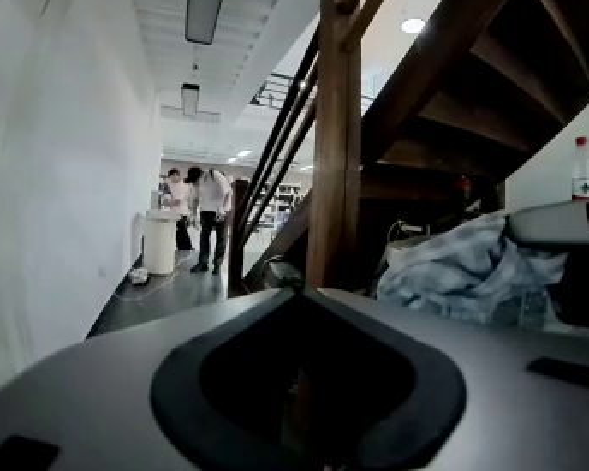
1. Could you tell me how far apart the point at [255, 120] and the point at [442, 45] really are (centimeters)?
452.0 centimeters
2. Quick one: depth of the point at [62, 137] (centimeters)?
94.2 centimeters
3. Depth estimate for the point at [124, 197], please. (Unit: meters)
2.365 meters
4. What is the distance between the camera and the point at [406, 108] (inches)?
30.4 inches
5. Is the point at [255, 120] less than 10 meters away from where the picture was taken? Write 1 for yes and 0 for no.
1
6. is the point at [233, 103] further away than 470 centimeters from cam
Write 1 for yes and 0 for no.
0
